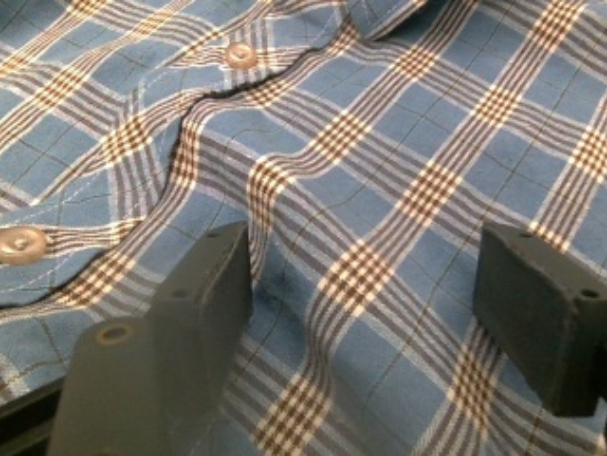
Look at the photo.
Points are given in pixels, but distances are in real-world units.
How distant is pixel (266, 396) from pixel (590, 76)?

0.139 m.

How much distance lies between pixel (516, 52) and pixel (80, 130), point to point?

0.147 m.

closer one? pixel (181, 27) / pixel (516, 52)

Pixel (516, 52).

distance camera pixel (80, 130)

0.138 m.

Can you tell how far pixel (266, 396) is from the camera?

0.096 m.

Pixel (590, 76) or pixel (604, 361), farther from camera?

Pixel (590, 76).

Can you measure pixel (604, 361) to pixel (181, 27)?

0.164 m.

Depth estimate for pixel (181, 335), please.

0.067 m.

